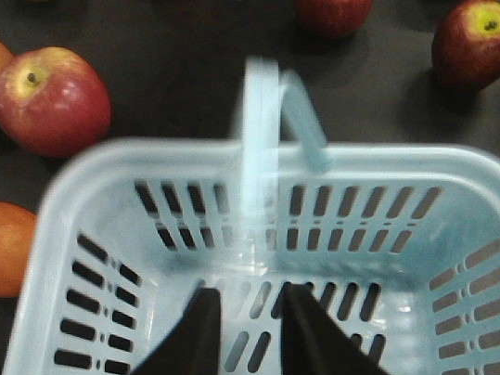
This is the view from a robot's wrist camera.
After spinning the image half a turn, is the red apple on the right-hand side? yes
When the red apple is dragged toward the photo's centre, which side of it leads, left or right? right
